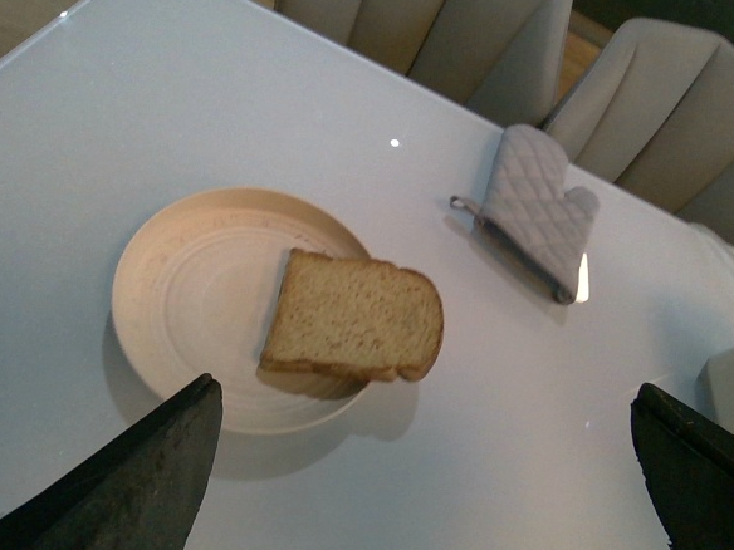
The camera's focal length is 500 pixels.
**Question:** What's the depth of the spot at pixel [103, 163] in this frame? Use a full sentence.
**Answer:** As far as I can tell, the spot at pixel [103, 163] is 0.455 m from the camera.

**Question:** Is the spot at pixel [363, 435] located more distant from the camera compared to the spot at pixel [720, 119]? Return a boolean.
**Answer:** False

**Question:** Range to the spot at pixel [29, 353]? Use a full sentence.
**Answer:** The camera depth at the spot at pixel [29, 353] is 0.343 m.

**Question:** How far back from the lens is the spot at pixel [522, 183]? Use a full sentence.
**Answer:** From where the picture was taken, the spot at pixel [522, 183] is about 0.616 m away.

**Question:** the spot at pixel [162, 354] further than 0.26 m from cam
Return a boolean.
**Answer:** True

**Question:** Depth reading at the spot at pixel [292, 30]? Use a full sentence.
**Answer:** As far as I can tell, the spot at pixel [292, 30] is 0.683 m from the camera.

